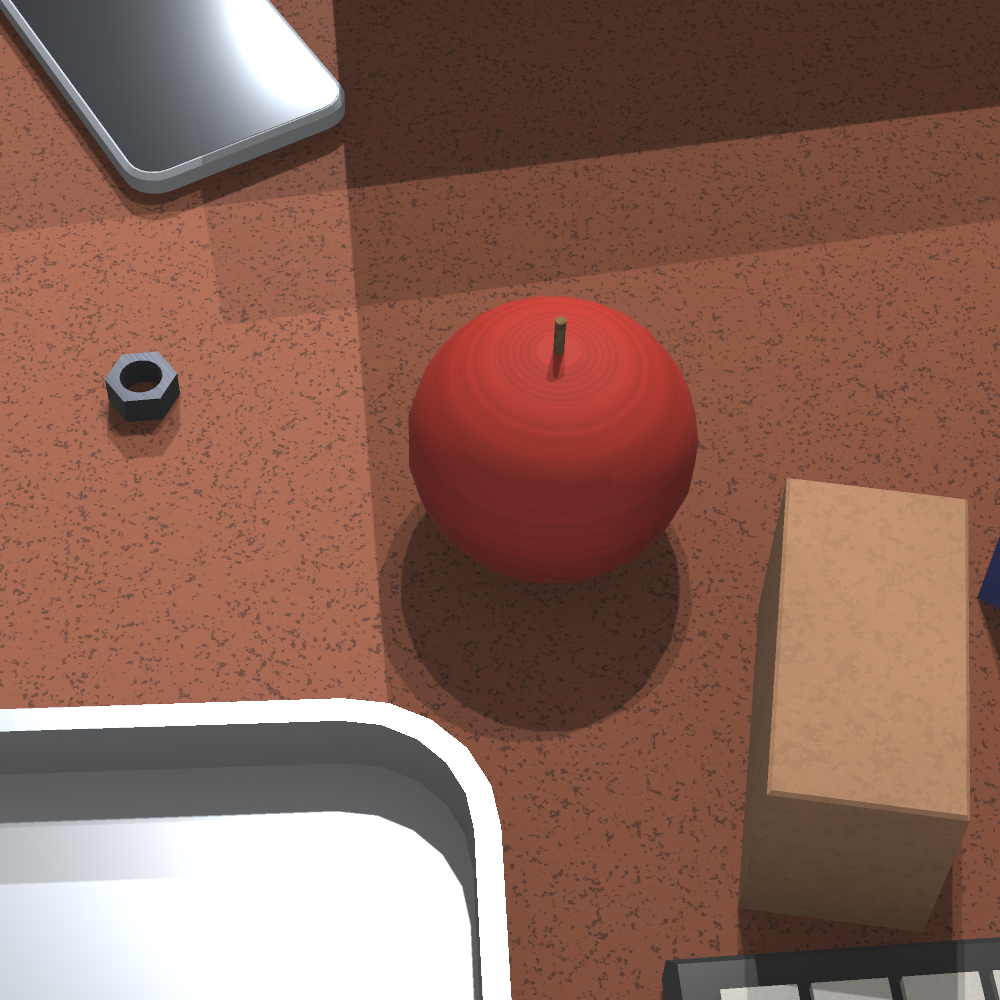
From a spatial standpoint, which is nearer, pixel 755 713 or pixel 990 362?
pixel 755 713

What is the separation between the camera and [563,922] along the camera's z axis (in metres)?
0.449

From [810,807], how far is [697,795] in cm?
5.9

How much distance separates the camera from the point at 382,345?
0.550 meters

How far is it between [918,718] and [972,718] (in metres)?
0.066

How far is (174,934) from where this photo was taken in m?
0.441

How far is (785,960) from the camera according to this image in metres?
0.429

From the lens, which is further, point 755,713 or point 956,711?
point 755,713

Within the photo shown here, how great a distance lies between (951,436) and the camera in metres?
0.535

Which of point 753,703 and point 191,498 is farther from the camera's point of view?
point 191,498

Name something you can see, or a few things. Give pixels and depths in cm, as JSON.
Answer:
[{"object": "box", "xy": [859, 707], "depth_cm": 42.3}]

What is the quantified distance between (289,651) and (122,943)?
0.083 meters

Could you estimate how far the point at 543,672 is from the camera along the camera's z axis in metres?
0.488

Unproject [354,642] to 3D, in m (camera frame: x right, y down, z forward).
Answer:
(-0.035, 0.034, 0.492)

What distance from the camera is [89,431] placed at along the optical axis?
52.9 centimetres

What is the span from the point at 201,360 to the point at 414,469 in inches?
3.56

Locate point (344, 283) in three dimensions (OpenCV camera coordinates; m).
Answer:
(-0.043, -0.059, 0.563)

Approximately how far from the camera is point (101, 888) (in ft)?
1.469
